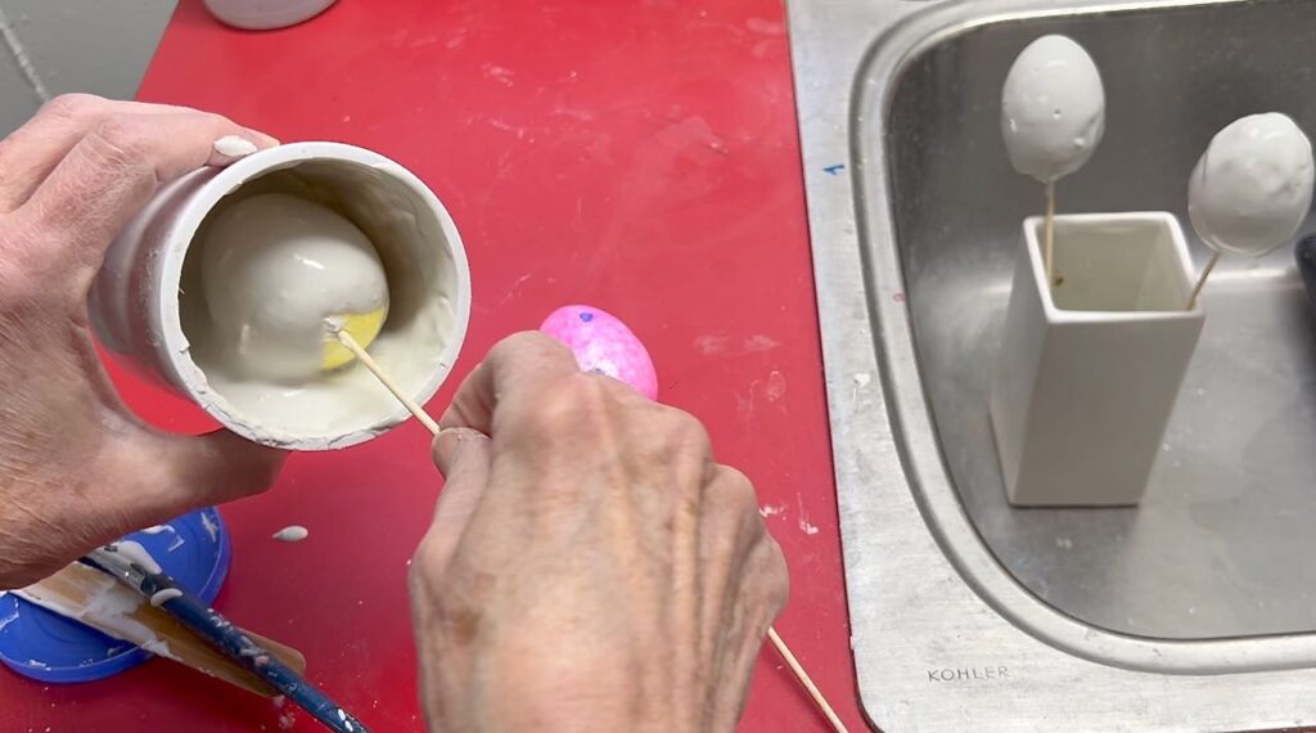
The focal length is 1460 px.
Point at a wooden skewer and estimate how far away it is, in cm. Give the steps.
Position in the image: (433, 428)
Opposite edges: (334, 333), (847, 732)
Apparent size = √((847 − 334)² + (732 − 333)²) = 650 px
Physical size ≈ 18.9 cm
Depth = focal length × physical size ÷ apparent size = 1460 × 18.9 ÷ 650 = 42.5 cm
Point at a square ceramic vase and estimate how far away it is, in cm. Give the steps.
Position in the image: (1091, 356)
Opposite edges: (1054, 504), (1131, 212)
Apparent size = √((1131 − 1054)² + (504 − 212)²) = 302 px
Physical size ≈ 10.9 cm
Depth = focal length × physical size ÷ apparent size = 1460 × 10.9 ÷ 302 = 52.7 cm
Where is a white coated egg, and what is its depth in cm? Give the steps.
Position in the image: (285, 283)
Opposite edges: (230, 371), (333, 211)
Apparent size = √((333 − 230)² + (371 − 211)²) = 190 px
Physical size ≈ 5.5 cm
Depth = focal length × physical size ÷ apparent size = 1460 × 5.5 ÷ 190 = 42.3 cm
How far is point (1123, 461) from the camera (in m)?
0.549
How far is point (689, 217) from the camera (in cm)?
57.9
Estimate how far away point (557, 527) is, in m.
0.338
